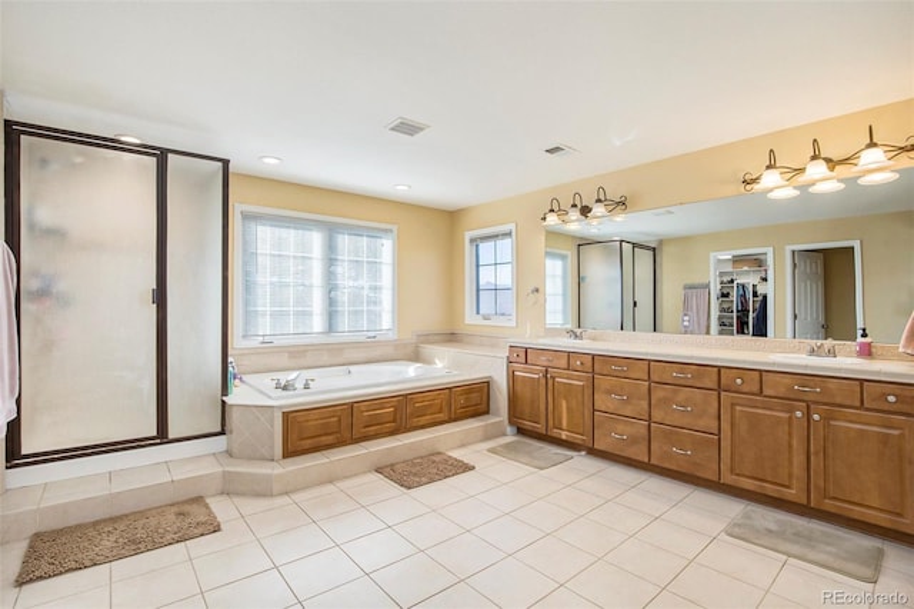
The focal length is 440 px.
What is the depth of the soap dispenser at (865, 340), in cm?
281.8
